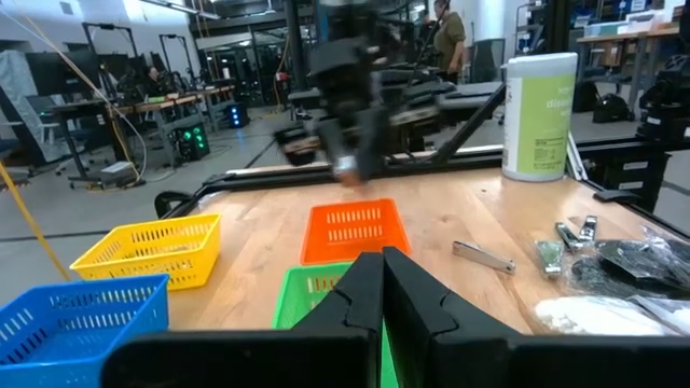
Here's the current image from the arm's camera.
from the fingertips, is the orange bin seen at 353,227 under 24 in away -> Yes
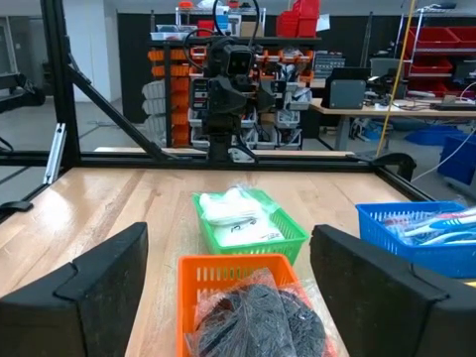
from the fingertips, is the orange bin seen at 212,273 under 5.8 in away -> No
